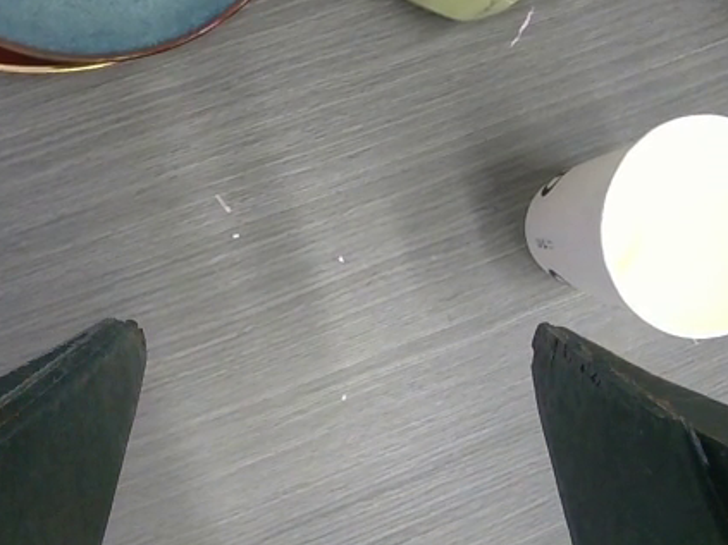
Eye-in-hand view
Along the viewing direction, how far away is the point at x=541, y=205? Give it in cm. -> It's roughly 34.3 cm from the lens.
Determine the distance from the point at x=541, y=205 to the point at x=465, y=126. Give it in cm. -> Best guess: 5.9 cm.
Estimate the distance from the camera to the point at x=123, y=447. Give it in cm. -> About 13.9 cm from the camera.
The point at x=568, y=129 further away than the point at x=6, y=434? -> Yes
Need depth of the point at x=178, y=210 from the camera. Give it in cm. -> Roughly 34.0 cm from the viewpoint.
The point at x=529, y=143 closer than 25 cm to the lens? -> No
